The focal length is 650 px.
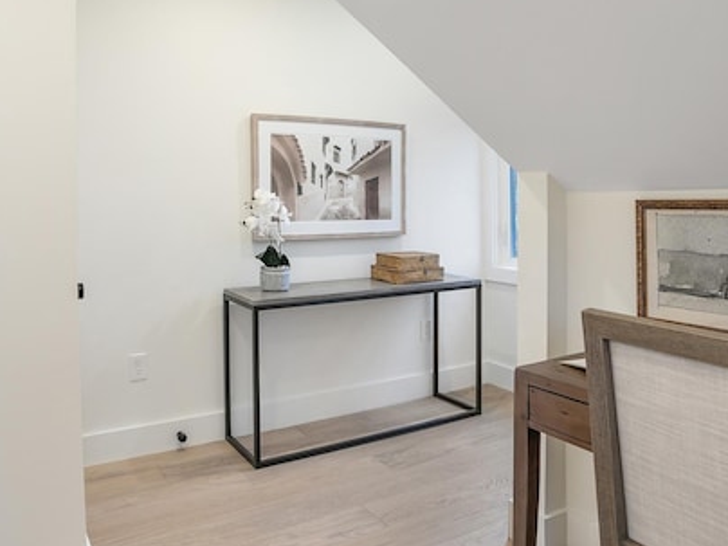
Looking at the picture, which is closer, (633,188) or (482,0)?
(482,0)

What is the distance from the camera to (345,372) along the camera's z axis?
3.53m

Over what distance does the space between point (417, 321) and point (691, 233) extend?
212 cm

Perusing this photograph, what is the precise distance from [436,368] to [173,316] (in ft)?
5.13

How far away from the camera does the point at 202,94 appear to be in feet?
9.88

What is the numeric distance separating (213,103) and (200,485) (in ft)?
5.63

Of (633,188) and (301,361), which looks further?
(301,361)

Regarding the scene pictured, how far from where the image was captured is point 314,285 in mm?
3259

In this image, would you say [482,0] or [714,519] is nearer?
[714,519]

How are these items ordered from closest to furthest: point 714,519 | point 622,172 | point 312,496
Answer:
point 714,519 → point 622,172 → point 312,496

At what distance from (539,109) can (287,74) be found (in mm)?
1771

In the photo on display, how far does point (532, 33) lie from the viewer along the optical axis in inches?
60.3

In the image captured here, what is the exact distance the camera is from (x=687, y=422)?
99cm

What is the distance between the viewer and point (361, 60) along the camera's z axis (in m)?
3.45

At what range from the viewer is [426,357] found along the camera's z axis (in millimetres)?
3814

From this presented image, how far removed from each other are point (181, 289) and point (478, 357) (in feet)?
5.21

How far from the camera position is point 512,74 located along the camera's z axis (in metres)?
1.71

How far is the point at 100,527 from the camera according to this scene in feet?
7.70

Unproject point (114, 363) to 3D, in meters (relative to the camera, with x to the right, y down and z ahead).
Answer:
(-1.12, 0.40, 2.91)

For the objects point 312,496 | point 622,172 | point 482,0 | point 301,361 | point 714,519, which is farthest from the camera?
point 301,361

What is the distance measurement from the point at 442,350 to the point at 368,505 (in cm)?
150

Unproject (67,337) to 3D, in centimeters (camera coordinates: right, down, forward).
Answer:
(-85, 18, 185)

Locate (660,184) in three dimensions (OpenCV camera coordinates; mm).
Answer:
(828, -247, 1803)
